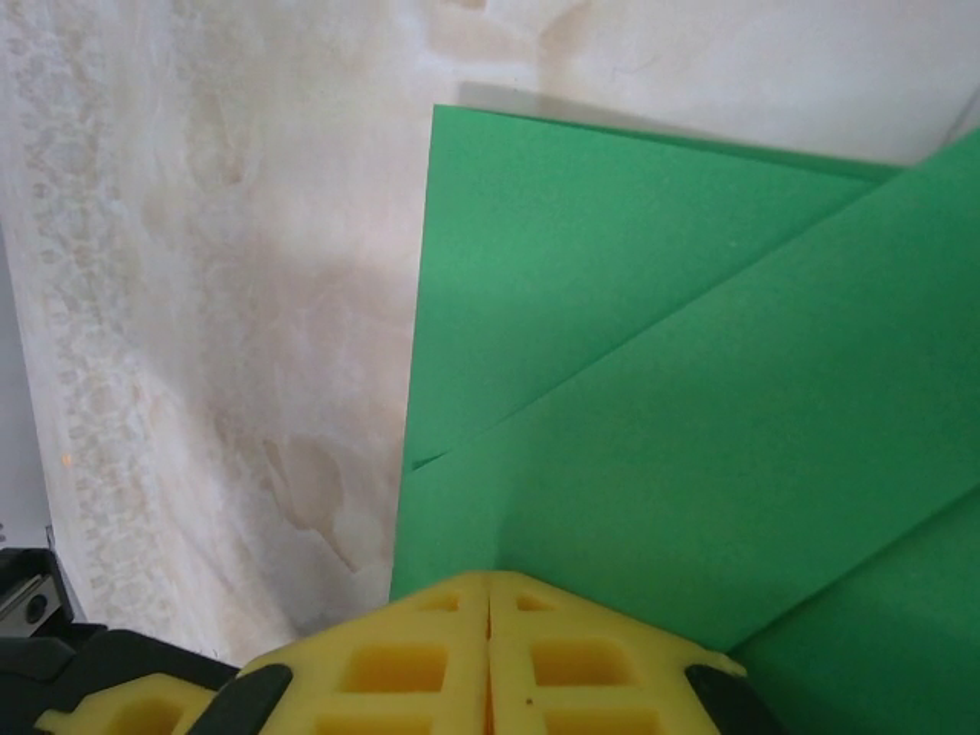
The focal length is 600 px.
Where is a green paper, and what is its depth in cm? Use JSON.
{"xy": [715, 470], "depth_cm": 6.3}
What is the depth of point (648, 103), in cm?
6.5
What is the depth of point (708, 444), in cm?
6.3
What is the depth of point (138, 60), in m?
0.178
